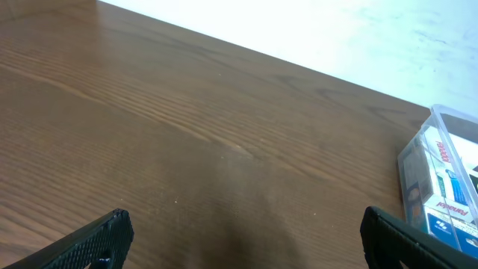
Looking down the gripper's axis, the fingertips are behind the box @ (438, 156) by eight inches.
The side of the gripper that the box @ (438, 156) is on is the right.
